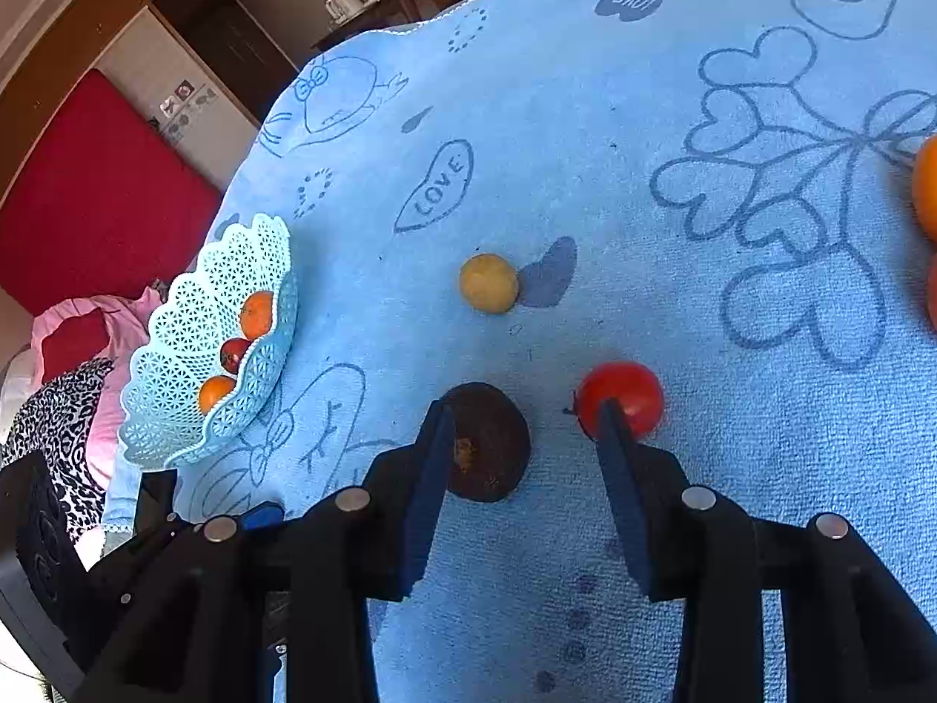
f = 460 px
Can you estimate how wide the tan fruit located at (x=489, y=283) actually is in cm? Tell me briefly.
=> Something like 2.6 cm.
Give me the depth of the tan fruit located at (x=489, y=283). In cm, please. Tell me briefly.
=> 19.4 cm from the camera.
